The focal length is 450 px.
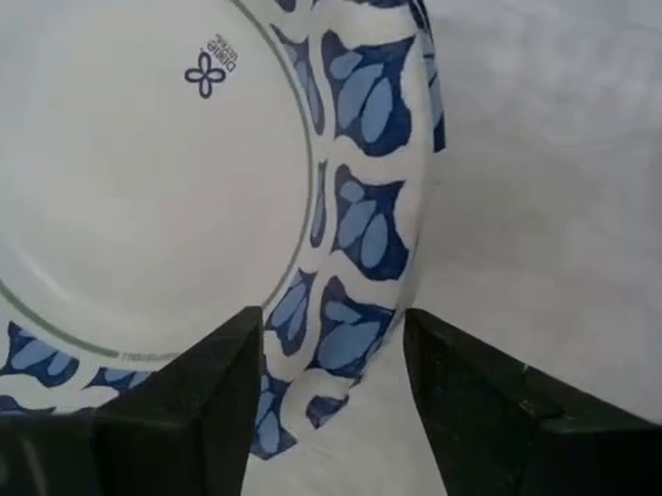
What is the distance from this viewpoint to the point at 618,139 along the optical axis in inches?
5.84

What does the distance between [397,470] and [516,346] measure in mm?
74

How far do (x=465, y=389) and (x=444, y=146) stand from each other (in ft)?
0.320

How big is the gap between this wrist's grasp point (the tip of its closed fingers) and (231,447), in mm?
41

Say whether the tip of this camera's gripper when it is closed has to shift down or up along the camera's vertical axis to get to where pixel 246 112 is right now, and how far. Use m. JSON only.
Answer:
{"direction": "up", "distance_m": 0.062}

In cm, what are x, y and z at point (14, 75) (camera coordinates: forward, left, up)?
(14.3, 10.9, 6.0)

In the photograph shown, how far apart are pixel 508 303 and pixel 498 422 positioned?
0.107 metres

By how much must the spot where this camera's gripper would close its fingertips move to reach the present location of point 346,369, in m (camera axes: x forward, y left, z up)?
(0.001, -0.004, -0.011)

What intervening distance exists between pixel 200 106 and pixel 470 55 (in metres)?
0.088

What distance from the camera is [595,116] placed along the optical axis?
0.147 metres

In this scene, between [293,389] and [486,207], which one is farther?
[486,207]

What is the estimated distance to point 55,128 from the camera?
149 millimetres

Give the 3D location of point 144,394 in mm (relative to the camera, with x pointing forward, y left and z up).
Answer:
(61, 27, -21)

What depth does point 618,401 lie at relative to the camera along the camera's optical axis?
0.172 m

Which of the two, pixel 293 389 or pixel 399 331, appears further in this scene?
pixel 399 331

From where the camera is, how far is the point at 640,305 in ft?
0.531

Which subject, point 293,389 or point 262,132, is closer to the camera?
point 293,389

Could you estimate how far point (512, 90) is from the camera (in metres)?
0.148

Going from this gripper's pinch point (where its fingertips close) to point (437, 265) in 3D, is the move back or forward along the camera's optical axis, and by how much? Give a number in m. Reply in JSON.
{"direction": "forward", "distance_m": 0.057}

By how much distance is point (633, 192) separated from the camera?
0.152 metres

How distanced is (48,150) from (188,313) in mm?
77

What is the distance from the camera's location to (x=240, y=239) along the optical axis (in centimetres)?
14.8

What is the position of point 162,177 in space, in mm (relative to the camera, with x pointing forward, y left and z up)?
(150, 59, 25)

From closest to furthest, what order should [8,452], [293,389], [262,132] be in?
[8,452] → [293,389] → [262,132]

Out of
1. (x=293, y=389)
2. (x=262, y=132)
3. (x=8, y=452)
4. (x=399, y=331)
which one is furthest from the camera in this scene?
(x=399, y=331)

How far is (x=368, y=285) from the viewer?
10.7 centimetres
